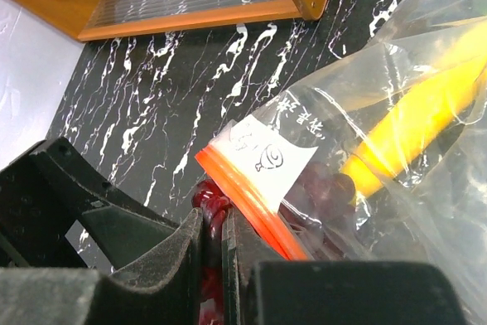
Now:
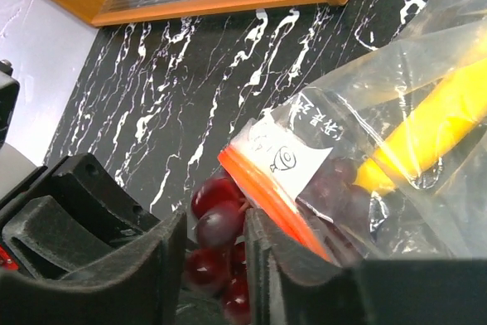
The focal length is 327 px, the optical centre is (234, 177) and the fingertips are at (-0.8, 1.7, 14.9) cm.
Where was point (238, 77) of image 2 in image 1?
[220, 89]
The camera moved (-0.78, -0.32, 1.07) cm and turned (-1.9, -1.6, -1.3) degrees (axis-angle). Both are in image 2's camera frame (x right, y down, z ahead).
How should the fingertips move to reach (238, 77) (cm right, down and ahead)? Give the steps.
Match in image 1: (220, 89)
Lens distortion: small
Without the rotation = (220, 89) rotated by (1.9, 1.6, 1.3) degrees = (231, 77)
Parallax in x = 231 - 238 = -7 px, too small to triangulate
Estimated depth ≈ 37.8 cm
Right of the camera = (x - centre x) * depth / focal length = (238 - 234) * 37.8 / 327 = 0.5 cm
Down from the camera = (y - centre y) * depth / focal length = (77 - 177) * 37.8 / 327 = -11.6 cm
From the fingertips = (right, down, depth) - fingertips = (0.5, -11.6, 37.8) - (-0.8, 1.7, 14.9) = (1.3, -13.3, 22.9) cm
If I closed now, would that point be between the fingertips? no
